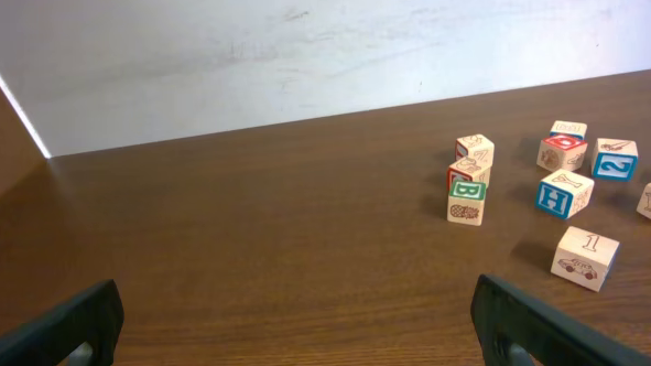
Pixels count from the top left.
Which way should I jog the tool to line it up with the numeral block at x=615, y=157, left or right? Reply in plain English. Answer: To reach the numeral block at x=615, y=157, the hand has to go right.
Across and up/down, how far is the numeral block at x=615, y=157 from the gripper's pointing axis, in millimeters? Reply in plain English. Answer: To line the gripper up with the numeral block at x=615, y=157 in its own frame, it should move 312 mm right and 71 mm down.
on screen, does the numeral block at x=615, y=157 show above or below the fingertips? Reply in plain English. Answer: In the image, the numeral block at x=615, y=157 is above the fingertips.
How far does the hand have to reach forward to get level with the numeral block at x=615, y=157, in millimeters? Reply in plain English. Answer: The remaining forward travel before the fingers are even with the numeral block at x=615, y=157 is 250 mm.
